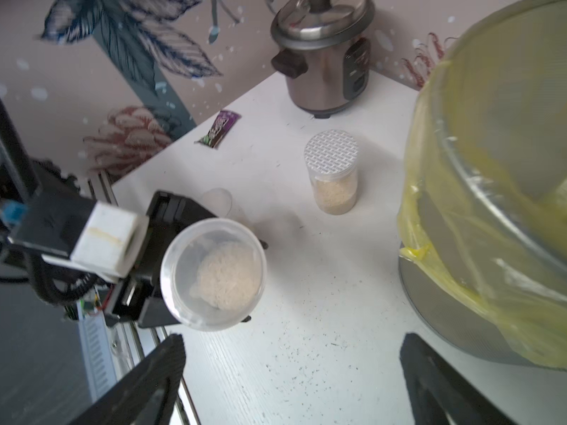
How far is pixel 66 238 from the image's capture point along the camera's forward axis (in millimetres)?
120

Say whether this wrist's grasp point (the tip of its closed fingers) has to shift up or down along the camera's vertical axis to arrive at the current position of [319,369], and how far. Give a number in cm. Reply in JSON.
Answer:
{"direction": "down", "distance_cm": 15.8}

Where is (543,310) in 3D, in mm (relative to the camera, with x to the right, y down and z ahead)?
(125, 44, 109)

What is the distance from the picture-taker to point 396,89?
0.569 m

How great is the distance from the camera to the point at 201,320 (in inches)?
4.70

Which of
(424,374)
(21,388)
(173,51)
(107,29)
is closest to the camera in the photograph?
(424,374)

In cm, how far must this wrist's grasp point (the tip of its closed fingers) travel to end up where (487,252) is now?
11.3

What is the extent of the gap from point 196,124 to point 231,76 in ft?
0.569

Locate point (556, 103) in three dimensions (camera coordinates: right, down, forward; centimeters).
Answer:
(27.8, -10.3, 22.9)

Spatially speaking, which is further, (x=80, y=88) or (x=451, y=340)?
(x=80, y=88)

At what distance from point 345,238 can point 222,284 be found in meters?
0.324

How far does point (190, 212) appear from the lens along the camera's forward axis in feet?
0.672

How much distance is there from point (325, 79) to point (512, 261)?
18.14 inches

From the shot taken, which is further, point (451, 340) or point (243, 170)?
point (243, 170)

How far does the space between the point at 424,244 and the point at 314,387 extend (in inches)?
9.71

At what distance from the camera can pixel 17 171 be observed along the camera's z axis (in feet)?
0.456

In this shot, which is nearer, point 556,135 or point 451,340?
point 556,135

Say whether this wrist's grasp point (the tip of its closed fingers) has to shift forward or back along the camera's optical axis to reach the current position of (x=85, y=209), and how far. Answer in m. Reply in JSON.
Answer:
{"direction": "forward", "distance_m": 0.029}

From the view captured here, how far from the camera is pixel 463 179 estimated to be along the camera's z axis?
0.127m

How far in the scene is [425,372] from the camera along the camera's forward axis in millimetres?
77

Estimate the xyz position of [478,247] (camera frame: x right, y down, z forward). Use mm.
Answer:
(109, 18, 128)

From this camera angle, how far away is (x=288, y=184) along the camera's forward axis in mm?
505

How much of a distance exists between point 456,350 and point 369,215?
21.9 centimetres

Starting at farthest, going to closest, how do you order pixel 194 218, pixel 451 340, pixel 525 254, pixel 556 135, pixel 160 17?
pixel 160 17
pixel 451 340
pixel 556 135
pixel 194 218
pixel 525 254

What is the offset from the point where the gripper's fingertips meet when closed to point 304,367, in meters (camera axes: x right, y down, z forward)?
(0.026, 0.157, 0.248)

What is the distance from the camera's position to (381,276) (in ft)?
1.234

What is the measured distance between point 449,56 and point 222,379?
44.5 cm
